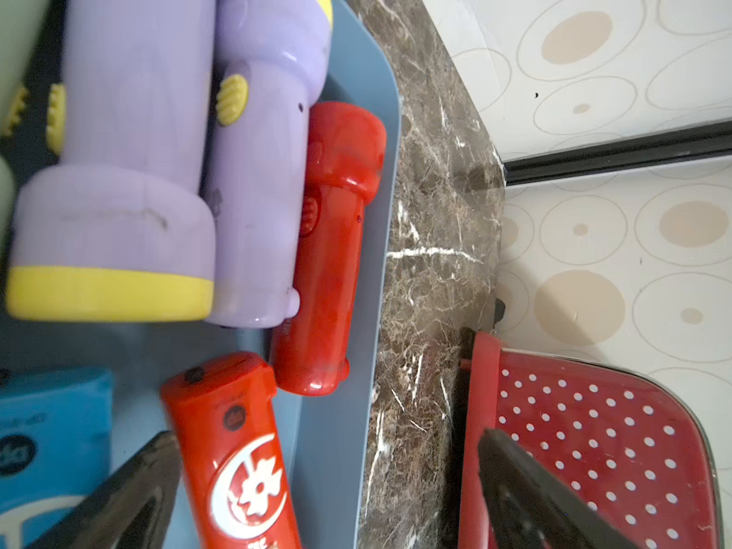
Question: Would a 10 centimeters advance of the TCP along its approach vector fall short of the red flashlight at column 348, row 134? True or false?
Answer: false

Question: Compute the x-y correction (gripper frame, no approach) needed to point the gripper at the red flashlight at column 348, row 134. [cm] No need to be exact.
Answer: right: 1 / up: 8

